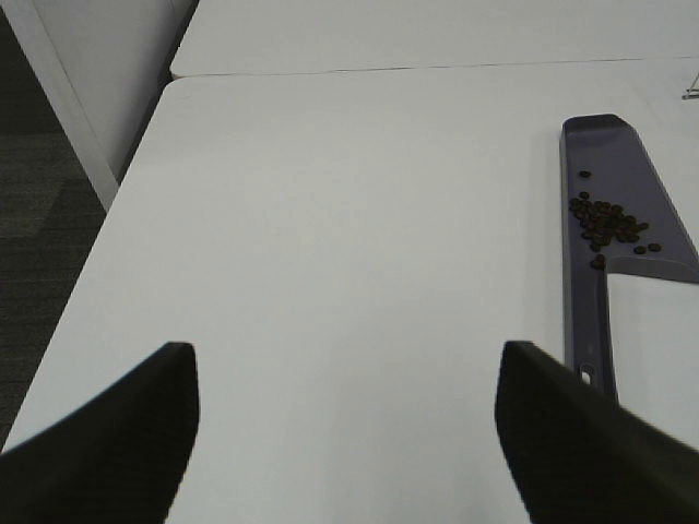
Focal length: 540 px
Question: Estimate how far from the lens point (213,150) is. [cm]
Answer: 59 centimeters

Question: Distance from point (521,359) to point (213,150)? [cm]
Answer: 53 centimeters

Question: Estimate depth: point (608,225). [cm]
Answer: 49 centimeters

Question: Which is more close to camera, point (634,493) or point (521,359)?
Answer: Point (634,493)

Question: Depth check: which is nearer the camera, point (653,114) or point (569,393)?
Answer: Point (569,393)

